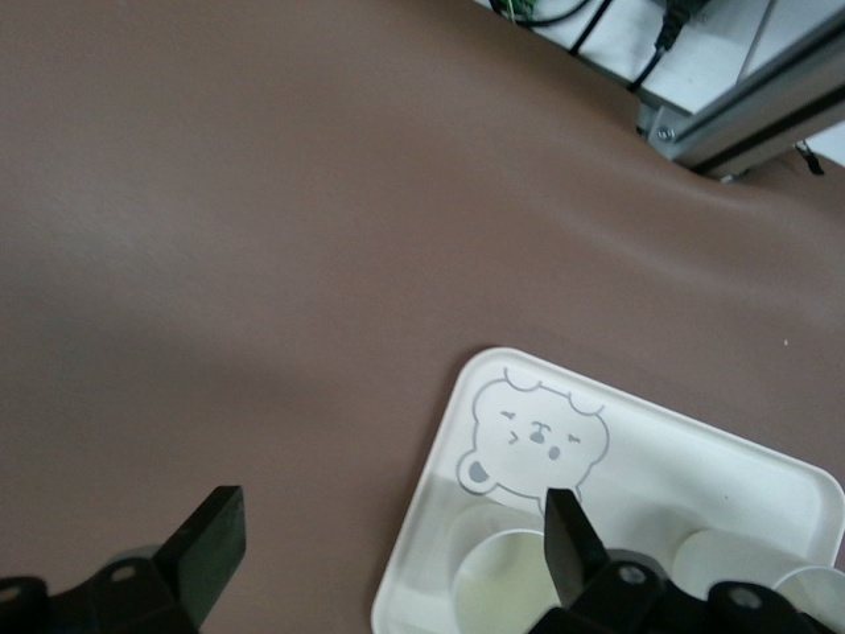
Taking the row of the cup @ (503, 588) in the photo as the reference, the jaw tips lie above it.
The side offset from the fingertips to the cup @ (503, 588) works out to 6.3 cm right.
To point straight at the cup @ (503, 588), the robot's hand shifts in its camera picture down.
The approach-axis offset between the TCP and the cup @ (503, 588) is 17.3 cm.
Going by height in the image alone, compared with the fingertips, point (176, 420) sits higher.
